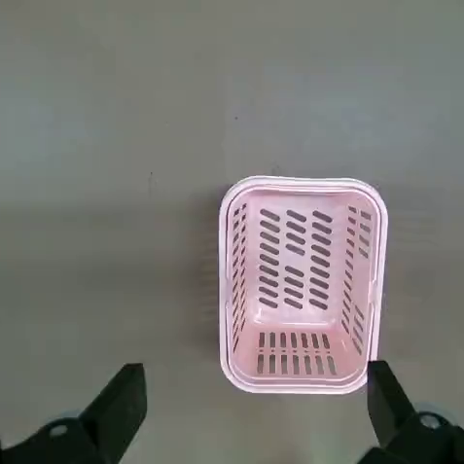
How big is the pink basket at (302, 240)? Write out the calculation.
Physical size ~ 27.3 cm
Opposite edges: (300, 392), (303, 179)
Apparent size = sqrt((303 - 300)**2 + (392 - 179)**2) = 213 px
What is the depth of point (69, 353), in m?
0.633
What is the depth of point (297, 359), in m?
0.547
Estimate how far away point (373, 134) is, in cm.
57.6
